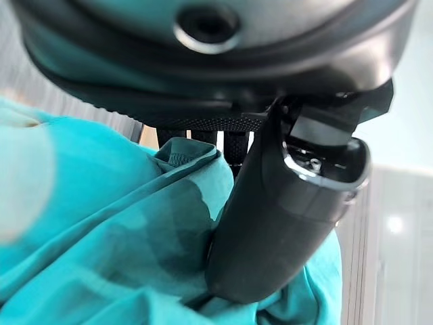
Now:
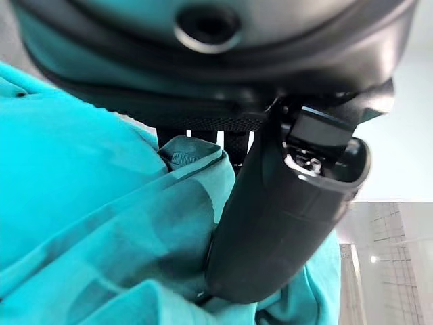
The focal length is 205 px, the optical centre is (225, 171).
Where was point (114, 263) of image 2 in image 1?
moved
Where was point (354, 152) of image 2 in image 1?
on the gripper
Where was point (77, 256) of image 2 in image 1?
moved
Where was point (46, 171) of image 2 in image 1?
hidden
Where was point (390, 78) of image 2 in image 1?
on the gripper
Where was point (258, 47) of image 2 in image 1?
on the gripper
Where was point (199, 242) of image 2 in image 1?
moved
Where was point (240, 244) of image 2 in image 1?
on the gripper
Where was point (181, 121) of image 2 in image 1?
on the gripper
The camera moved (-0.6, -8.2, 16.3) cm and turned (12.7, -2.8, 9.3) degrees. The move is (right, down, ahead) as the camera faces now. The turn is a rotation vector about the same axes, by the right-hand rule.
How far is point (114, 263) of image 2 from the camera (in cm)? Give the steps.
Same point in image 1: it moved, so can't triangulate
Depth by eye: about 7.5 cm
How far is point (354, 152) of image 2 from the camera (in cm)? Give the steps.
Same point in image 1: it moves with the camera, so can't triangulate
Depth by eye: about 6.1 cm
